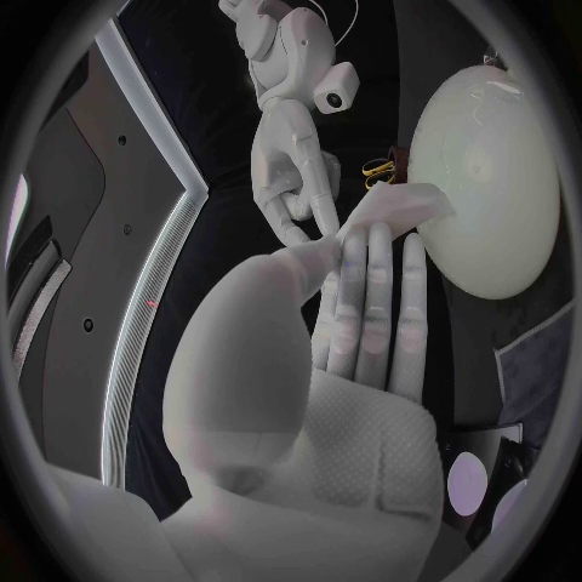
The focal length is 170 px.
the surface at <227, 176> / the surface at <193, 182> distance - 13.2 inches.
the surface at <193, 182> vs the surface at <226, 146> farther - The surface at <193, 182>.
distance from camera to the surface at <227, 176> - 46.9 inches.
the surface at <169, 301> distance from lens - 42.0 inches.
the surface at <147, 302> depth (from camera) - 40.2 inches.
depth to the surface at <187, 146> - 41.0 inches.
